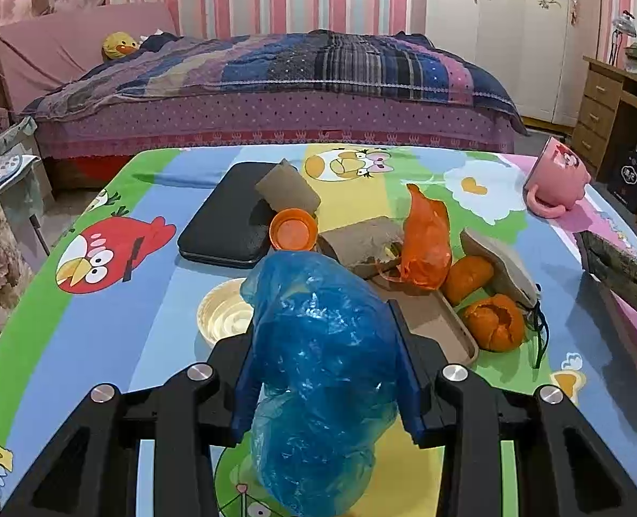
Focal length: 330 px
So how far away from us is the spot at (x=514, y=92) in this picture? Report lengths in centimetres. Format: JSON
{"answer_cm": 201.1}
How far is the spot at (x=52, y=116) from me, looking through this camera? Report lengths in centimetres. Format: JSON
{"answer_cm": 102.0}
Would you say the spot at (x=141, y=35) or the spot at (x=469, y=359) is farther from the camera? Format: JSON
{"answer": "spot at (x=141, y=35)"}
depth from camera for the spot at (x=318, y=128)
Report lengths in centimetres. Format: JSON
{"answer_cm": 103.9}
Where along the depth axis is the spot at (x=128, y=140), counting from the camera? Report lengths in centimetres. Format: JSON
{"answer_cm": 110.0}
